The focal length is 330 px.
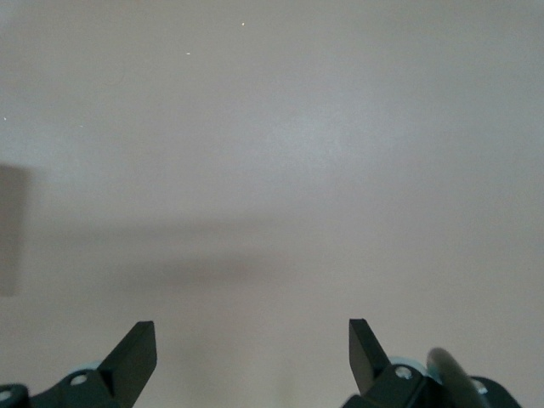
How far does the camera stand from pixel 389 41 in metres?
0.598

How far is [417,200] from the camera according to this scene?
629 millimetres

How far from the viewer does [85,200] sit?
0.618 meters

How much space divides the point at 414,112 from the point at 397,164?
0.101 m

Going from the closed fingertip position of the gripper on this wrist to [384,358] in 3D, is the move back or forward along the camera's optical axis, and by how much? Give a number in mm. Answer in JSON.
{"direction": "back", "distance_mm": 49}

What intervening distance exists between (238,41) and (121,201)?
0.368 meters

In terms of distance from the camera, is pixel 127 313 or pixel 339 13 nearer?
pixel 339 13

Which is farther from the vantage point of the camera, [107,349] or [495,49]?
[107,349]

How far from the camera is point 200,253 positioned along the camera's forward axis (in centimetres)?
63.3

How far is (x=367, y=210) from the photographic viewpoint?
63.0cm

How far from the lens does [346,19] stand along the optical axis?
0.593 meters

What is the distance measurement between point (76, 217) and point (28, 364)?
31.4 cm

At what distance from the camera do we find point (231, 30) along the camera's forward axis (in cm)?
59.2

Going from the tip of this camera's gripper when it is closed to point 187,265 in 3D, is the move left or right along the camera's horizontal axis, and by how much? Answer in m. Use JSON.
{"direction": "left", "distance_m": 0.157}

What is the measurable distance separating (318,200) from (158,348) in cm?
43.2

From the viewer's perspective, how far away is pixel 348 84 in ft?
1.985

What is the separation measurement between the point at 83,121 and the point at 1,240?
11.07 inches

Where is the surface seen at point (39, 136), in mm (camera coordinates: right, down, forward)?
(-436, -128, 605)

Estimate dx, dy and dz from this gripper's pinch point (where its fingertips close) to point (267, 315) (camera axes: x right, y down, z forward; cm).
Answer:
(-0.3, 15.8, 48.5)

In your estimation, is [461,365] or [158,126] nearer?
[158,126]

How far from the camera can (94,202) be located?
0.619 meters

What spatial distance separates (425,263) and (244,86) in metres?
0.486

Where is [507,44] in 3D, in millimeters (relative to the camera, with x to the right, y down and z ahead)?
(430, -296, 600)

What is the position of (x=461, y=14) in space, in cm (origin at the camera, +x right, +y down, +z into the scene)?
(34.1, -34.9, 59.3)

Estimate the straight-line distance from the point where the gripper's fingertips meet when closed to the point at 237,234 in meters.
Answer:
0.471
